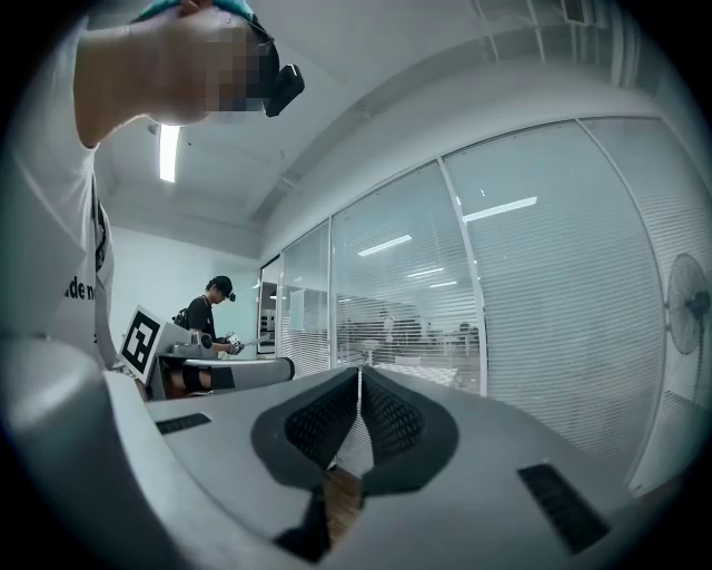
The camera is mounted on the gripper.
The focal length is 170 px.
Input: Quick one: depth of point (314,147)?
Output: about 182 centimeters
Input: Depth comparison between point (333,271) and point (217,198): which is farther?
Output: point (217,198)
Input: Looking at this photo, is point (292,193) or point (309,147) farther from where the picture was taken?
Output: point (292,193)
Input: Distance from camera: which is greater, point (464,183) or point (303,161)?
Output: point (303,161)
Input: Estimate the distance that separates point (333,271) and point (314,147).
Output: about 181 centimeters
